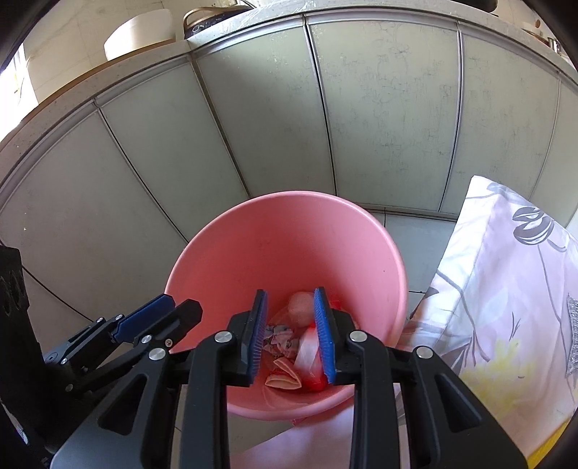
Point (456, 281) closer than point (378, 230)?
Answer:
Yep.
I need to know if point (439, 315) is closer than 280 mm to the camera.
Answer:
Yep.
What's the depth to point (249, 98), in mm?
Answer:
594 mm.
